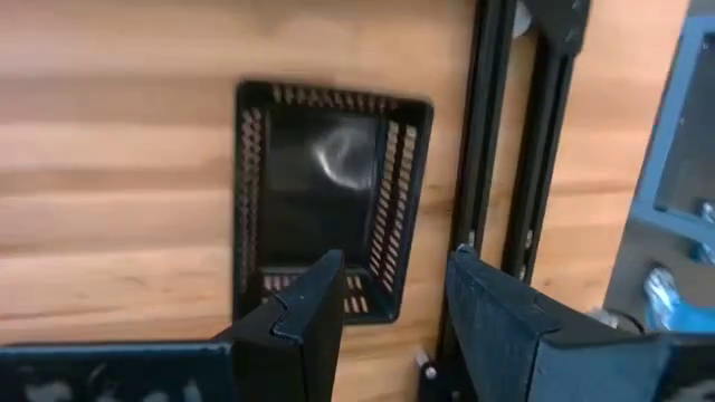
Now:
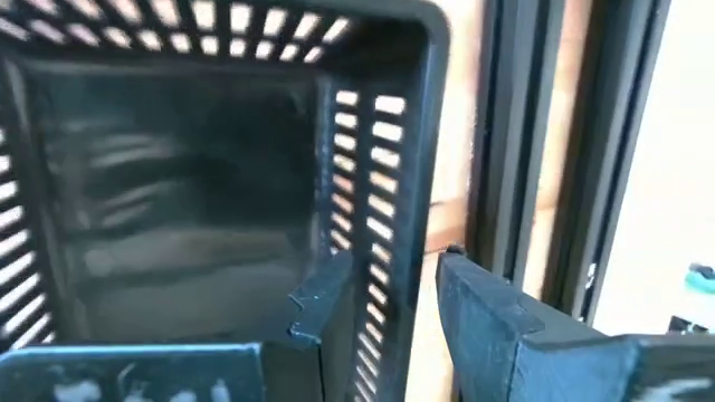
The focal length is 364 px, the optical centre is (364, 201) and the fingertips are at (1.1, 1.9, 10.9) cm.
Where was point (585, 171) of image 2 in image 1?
[525, 174]
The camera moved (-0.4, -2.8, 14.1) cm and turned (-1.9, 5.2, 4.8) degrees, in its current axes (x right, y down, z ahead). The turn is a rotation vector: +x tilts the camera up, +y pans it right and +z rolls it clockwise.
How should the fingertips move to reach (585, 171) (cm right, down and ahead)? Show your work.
Same point in image 1: (525, 174)
Lens distortion: small
Corrected for the turn = (525, 174) rotated by (1.9, -5.2, -4.8) degrees = (484, 151)
Disparity in x = 484 - 585 = -101 px
Pixels from centre = 484 - 364 = 120 px
Depth = (focal length * move right - pixels from centre * move ahead) / disparity = (364 * (-0.4) - 120 * 14.1) / (-101) = (-145.6 - 1692) / (-101) = -1837.6 / (-101) = 18.2 cm
Right of the camera ≈ 11.2 cm
Down from the camera ≈ -1.5 cm
Offset = (right, down, depth) - fingertips = (11.2, -1.5, 18.2) - (1.1, 1.9, 10.9) = (10.1, -3.4, 7.3) cm
Would closing now pinch that exact spot? no
